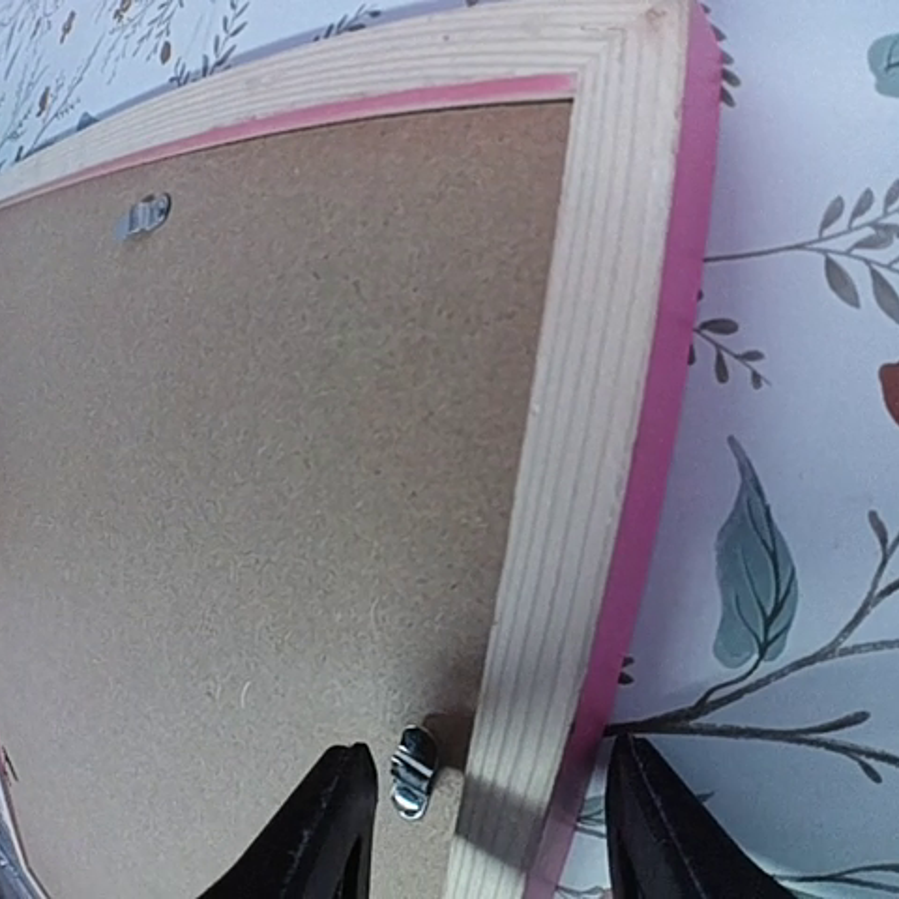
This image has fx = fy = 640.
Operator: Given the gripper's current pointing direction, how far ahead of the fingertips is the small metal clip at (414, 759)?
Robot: 0.008 m
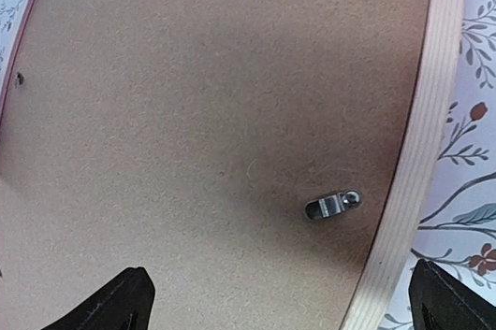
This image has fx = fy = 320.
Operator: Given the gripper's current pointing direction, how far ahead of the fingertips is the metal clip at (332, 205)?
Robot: 0.037 m
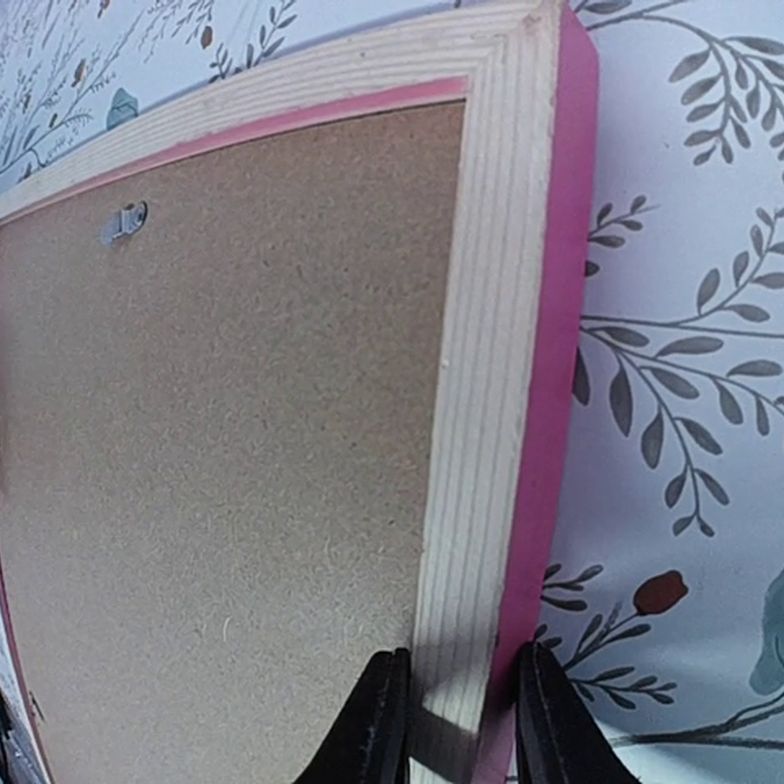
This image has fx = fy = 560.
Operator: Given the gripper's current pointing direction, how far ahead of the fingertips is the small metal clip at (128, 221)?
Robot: 0.089 m
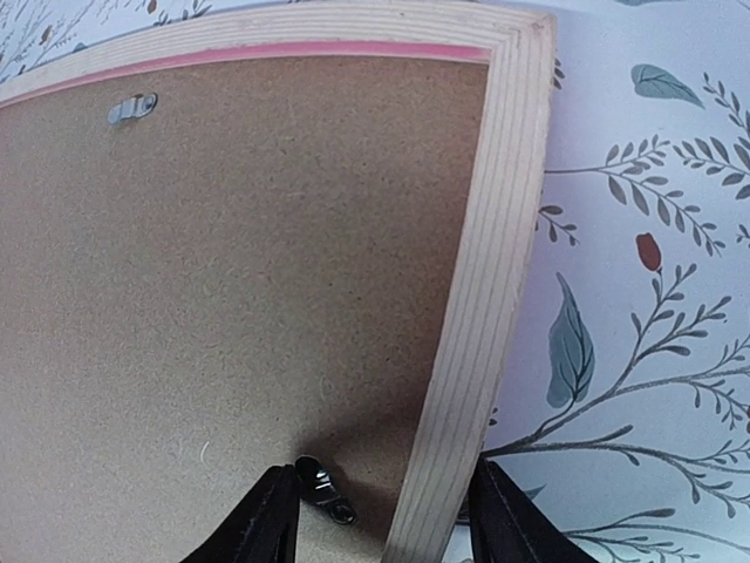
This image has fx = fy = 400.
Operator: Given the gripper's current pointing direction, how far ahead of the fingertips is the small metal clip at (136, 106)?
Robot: 0.077 m
